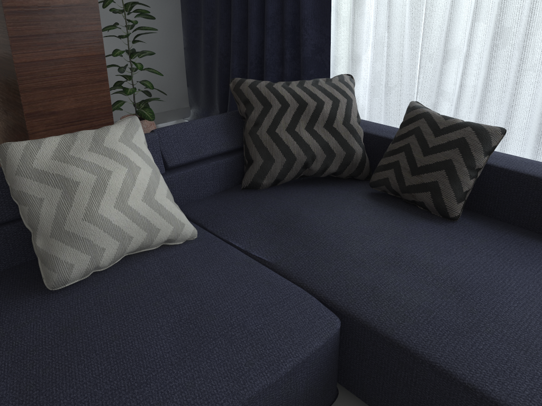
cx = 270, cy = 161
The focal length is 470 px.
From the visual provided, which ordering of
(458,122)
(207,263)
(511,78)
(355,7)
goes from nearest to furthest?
(207,263)
(458,122)
(511,78)
(355,7)

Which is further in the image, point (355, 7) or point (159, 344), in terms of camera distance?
point (355, 7)

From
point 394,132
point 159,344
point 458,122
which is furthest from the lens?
point 394,132

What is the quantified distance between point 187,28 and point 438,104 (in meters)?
2.29

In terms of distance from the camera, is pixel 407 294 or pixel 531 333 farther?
pixel 407 294

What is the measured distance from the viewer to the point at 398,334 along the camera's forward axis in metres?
1.18

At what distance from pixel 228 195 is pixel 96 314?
816 millimetres

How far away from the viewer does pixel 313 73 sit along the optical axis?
304cm

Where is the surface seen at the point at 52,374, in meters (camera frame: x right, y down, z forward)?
(-0.49, 0.48, 1.05)

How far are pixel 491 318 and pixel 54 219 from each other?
1214 mm

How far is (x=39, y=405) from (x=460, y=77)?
2240 millimetres

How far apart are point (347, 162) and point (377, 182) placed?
0.17 metres

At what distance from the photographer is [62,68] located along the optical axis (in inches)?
94.1

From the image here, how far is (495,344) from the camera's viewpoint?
112cm

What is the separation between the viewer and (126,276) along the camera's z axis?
138 cm

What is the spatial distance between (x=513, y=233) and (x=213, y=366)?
114cm

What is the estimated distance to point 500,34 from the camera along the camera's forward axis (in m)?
2.18

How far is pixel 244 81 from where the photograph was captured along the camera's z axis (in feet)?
6.69

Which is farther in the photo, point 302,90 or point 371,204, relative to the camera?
point 302,90

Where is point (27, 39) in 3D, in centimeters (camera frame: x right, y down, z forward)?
(-117, -58, 225)

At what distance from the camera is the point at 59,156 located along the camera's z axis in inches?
55.5

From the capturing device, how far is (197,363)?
1.08 metres

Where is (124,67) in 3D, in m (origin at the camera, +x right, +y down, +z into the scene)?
(-1.05, -0.67, 3.34)
